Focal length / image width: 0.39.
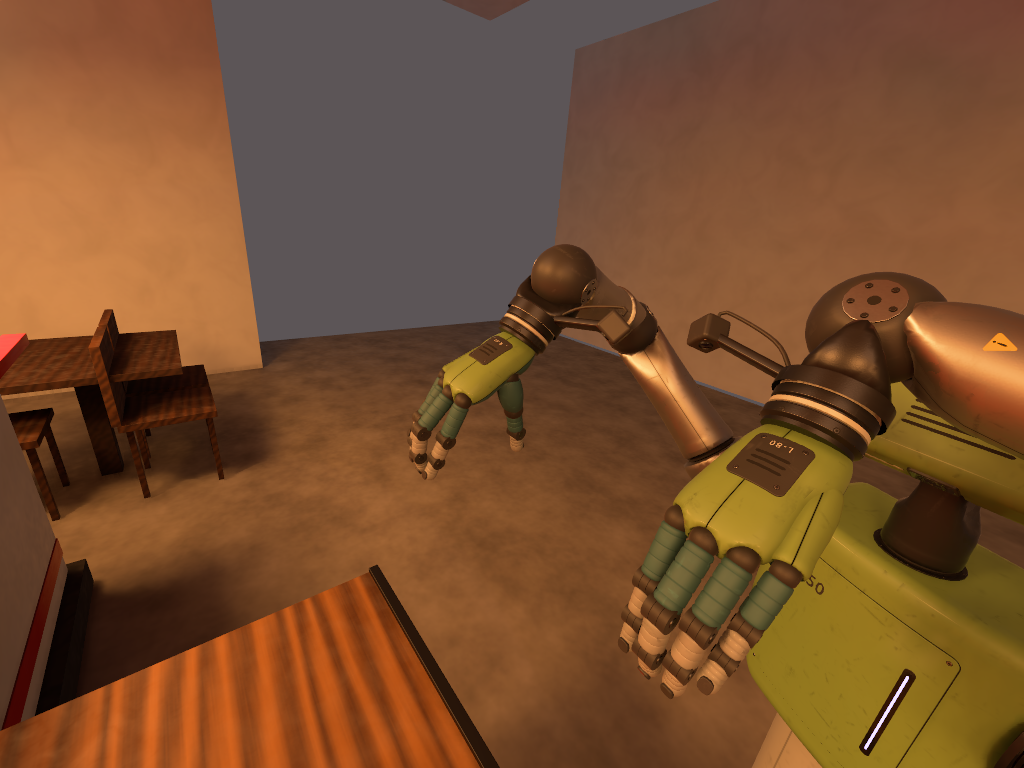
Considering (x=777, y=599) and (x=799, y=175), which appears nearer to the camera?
(x=777, y=599)

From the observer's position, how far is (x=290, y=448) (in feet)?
10.039

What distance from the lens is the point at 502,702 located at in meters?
1.552

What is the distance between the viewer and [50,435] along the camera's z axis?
93.31 inches

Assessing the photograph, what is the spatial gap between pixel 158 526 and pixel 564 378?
375.6 cm

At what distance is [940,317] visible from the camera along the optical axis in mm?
232

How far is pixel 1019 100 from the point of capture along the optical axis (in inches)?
117.29

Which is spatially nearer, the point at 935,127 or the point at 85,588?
the point at 85,588

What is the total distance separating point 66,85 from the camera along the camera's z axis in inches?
121.69

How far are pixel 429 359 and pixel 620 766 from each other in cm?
434.3

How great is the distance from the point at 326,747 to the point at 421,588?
139.5 cm

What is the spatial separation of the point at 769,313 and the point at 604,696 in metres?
4.186

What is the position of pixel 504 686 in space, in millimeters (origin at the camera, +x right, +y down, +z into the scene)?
(-29, 1150, 1606)

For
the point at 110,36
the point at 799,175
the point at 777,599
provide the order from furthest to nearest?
1. the point at 799,175
2. the point at 110,36
3. the point at 777,599

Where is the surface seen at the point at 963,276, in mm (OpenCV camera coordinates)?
(3556, -847, 3326)

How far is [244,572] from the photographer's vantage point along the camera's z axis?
200.7cm

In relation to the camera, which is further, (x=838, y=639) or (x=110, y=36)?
(x=110, y=36)

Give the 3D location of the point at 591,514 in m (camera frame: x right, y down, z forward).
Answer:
(0.492, 0.808, 2.616)

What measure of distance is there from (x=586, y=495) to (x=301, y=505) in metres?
1.761

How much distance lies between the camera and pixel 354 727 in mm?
696

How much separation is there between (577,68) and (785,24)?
2.723m

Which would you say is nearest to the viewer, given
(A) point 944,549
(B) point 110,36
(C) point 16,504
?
(A) point 944,549

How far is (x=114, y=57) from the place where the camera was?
10.455 feet
